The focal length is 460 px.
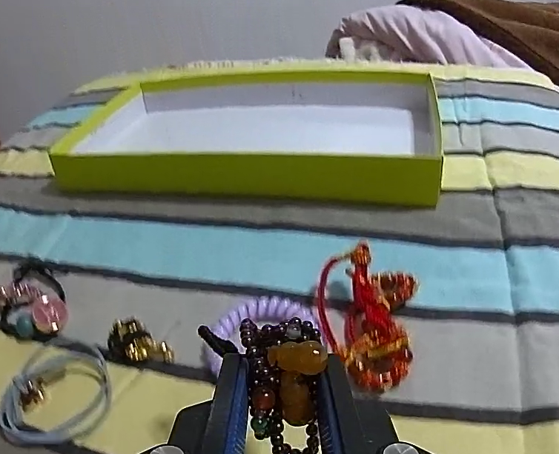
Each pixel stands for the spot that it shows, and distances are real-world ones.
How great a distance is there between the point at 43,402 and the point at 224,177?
16.8cm

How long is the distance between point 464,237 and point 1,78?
4.782ft

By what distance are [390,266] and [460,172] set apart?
0.105 m

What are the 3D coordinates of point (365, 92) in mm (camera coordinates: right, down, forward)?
(73, -116, 374)

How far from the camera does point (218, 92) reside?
410mm

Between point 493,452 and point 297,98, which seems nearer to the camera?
point 493,452

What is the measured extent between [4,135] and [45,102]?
191 mm

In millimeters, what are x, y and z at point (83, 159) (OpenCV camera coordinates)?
(-139, -49, 301)

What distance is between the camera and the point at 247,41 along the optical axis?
1.351 m

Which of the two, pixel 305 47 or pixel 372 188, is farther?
pixel 305 47

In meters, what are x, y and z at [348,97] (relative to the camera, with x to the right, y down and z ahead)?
(0.059, -0.112, 0.380)

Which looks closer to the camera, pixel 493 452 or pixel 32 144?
pixel 493 452

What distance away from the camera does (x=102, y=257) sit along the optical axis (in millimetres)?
259

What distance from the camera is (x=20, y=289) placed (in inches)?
9.40

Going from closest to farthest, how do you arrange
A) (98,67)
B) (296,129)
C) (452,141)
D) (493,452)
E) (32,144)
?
(493,452), (452,141), (296,129), (32,144), (98,67)

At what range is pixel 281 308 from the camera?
0.205 m

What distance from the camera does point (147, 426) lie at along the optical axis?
16.7 centimetres

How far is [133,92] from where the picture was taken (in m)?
0.415

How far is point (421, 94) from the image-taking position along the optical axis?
0.359 meters

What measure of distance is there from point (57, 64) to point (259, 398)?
1.422 meters

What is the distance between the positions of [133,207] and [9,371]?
5.50 inches

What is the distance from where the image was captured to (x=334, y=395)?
9.3 centimetres

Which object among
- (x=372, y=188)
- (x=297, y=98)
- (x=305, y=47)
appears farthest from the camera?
(x=305, y=47)
